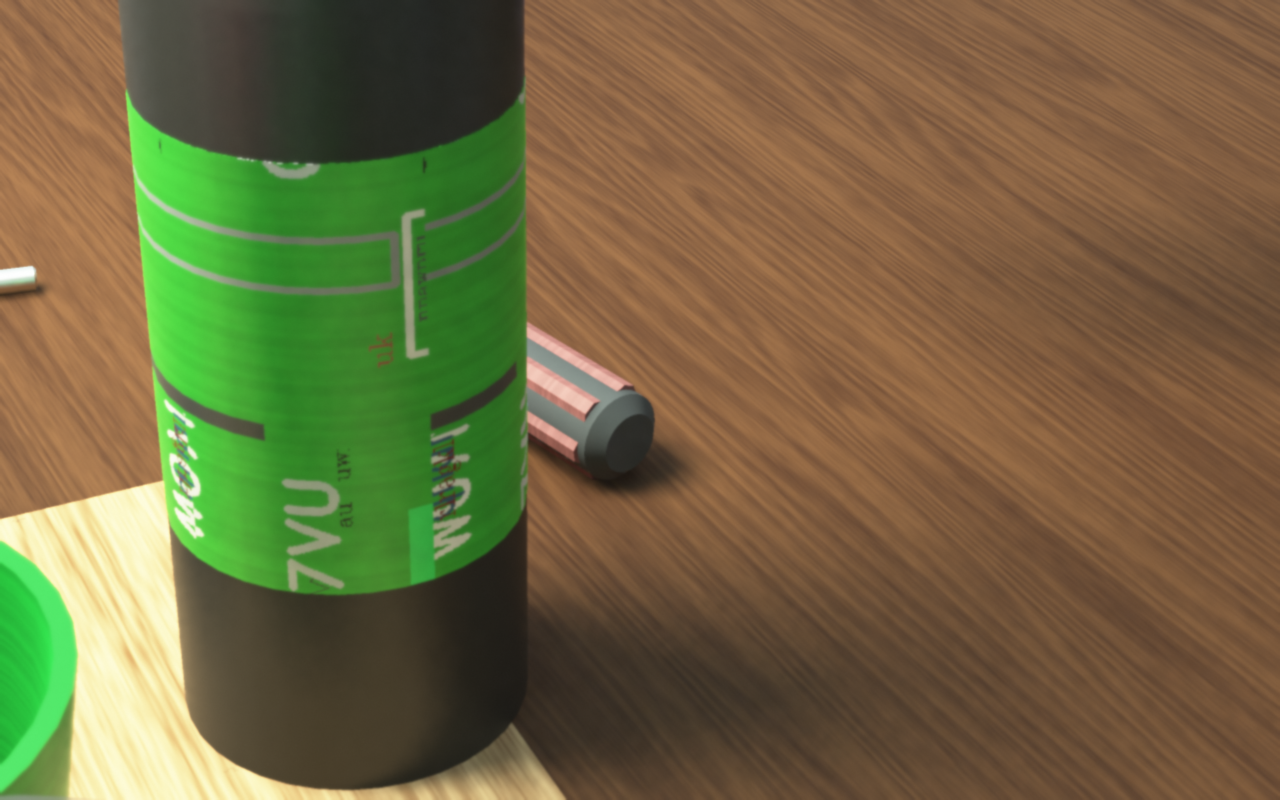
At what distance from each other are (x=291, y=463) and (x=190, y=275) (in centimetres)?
3.3

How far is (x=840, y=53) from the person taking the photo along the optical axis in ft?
2.23

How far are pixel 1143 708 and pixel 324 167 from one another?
0.18 meters

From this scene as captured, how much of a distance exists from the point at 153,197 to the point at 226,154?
2.1 centimetres

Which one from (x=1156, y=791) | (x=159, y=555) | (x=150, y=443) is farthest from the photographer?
(x=150, y=443)

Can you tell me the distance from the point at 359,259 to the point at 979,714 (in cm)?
14.5

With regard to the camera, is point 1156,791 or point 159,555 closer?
point 1156,791

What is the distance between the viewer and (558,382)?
0.49 meters

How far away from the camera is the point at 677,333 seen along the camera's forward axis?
0.55 meters

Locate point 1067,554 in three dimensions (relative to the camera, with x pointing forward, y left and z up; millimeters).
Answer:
(477, -82, -30)

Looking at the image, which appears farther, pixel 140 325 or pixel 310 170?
pixel 140 325

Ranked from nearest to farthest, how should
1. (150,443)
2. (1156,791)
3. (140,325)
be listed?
(1156,791) < (150,443) < (140,325)

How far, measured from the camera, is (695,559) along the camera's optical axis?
0.47 meters

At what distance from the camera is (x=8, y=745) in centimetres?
33.6

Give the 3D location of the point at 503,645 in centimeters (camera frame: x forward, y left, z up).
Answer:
(41.8, 2.3, -4.1)

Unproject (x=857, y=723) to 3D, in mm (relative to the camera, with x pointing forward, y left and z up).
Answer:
(432, -38, -56)

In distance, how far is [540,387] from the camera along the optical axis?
1.618 ft

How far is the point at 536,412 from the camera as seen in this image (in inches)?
19.46

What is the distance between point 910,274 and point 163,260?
0.782 ft

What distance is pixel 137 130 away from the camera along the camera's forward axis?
14.52 inches

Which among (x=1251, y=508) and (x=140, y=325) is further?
(x=140, y=325)

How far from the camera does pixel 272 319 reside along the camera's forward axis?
1.206 feet

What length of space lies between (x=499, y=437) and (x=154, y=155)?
0.07 meters
